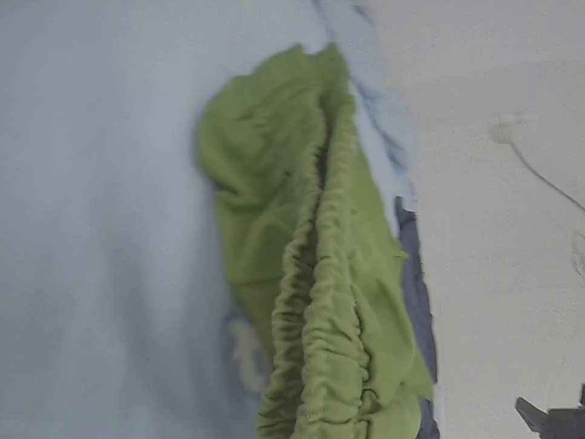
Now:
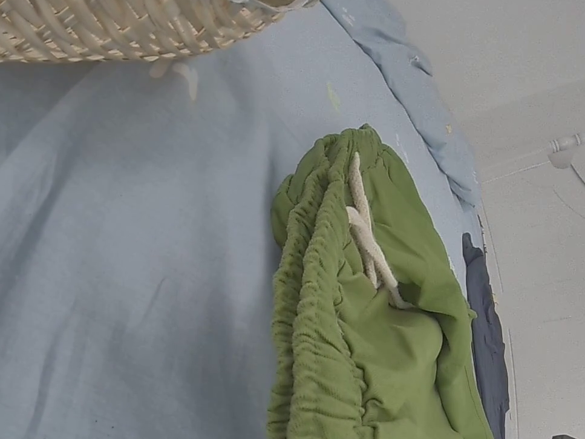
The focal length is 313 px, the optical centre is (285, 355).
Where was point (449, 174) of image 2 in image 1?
[384, 130]
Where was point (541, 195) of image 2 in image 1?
[477, 168]
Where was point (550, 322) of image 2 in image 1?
[480, 294]
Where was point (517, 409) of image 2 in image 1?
[445, 383]
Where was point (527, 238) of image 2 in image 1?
[459, 209]
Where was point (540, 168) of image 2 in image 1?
[478, 140]
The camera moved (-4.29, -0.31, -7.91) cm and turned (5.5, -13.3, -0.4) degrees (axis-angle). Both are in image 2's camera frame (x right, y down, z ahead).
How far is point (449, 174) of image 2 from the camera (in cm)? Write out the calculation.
In image 1: (384, 130)
Lens distortion: too large to triangulate
Depth ≈ 68.4 cm
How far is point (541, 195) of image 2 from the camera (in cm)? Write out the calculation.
In image 1: (477, 168)
Lens distortion: too large to triangulate
Depth ≈ 89.7 cm
